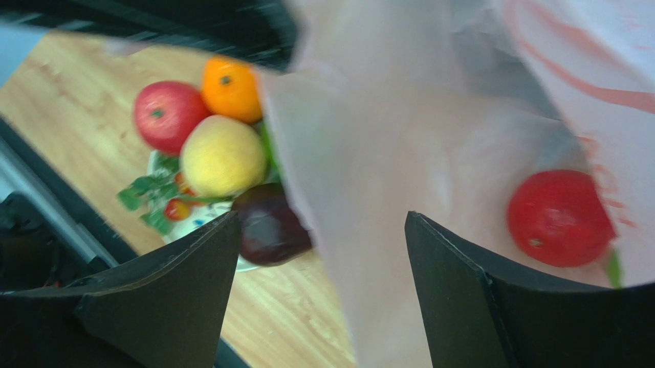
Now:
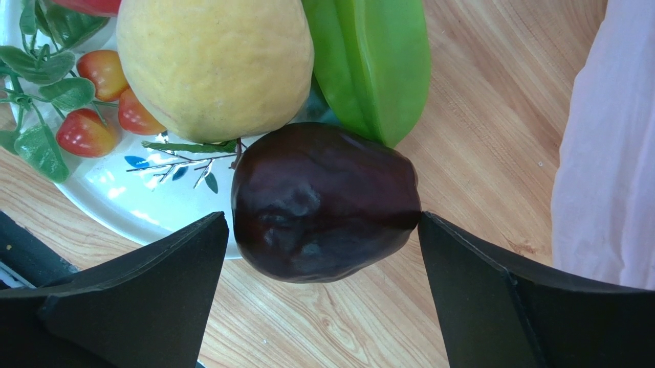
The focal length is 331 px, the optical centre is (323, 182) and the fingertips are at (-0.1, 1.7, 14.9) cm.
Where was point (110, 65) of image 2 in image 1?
[185, 177]
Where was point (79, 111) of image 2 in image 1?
[173, 199]
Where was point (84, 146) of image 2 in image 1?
[174, 216]
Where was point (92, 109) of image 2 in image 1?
[178, 198]
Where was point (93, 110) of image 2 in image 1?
[178, 198]
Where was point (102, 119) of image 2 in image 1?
[182, 202]
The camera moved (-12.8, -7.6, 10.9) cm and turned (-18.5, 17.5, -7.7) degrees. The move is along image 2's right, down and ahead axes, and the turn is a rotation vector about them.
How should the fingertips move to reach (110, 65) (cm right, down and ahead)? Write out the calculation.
Same point in image 1: (185, 177)
Lens distortion: small
With the camera's turn undone = (185, 177) rotated by (18.5, -17.5, 7.7) degrees = (36, 18)
Shift in x = 36 - 110 = -74 px
Pixels from centre = 36 - 323 = -287 px
Depth = (focal length * move right - pixels from centre * move ahead) / shift = (331 * (-12.8) - (-287) * 10.9) / (-74) = (-4236.8 - (-3128.3)) / (-74) = -1108.5 / (-74) = 15.0 cm
Right of the camera ~ -9.8 cm
Down from the camera ~ -5.4 cm
Offset = (right, down, depth) - fingertips = (-9.8, -5.4, 15.0) - (-0.1, 1.7, 14.9) = (-9.7, -7.1, 0.1) cm
If I closed now, would that point be between the fingertips? no
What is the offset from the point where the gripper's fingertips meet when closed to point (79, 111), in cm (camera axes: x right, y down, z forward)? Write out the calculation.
Same point in image 1: (173, 199)
Lens distortion: small
With the camera's turn undone = (173, 199) rotated by (18.5, -17.5, 7.7) degrees = (19, 45)
Shift in y = 45 - 111 = -66 px
Pixels from centre = 45 - 182 = -137 px
Depth = (focal length * move down - pixels from centre * move ahead) / shift = (331 * (-7.6) - (-137) * 10.9) / (-66) = (-2515.6 - (-1493.3)) / (-66) = -1022.3 / (-66) = 15.5 cm
Right of the camera ~ -11.6 cm
Down from the camera ~ -3.4 cm
Offset = (right, down, depth) - fingertips = (-11.6, -3.4, 15.5) - (-0.1, 1.7, 14.9) = (-11.5, -5.1, 0.6) cm
If I closed now, would that point be between the fingertips? no
